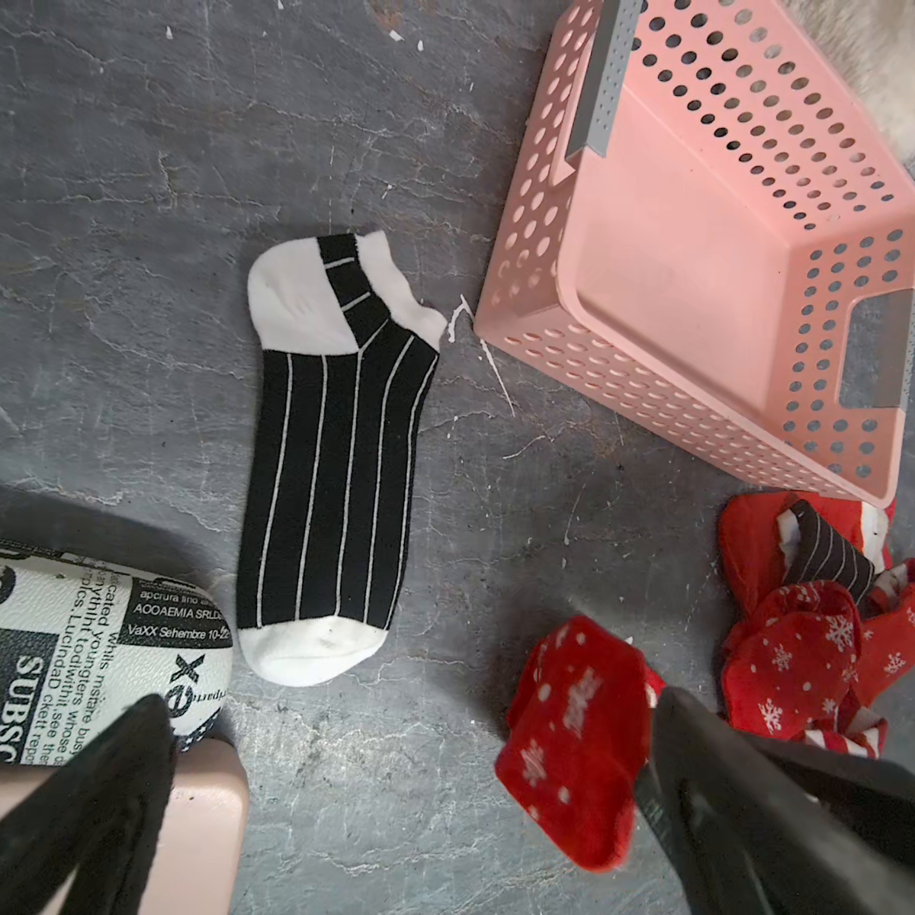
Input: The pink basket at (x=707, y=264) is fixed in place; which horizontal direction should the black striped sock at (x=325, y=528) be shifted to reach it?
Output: right
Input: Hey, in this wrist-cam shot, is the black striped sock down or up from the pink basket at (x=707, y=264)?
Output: down
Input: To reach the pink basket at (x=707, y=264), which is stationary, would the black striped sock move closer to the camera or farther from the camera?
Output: farther
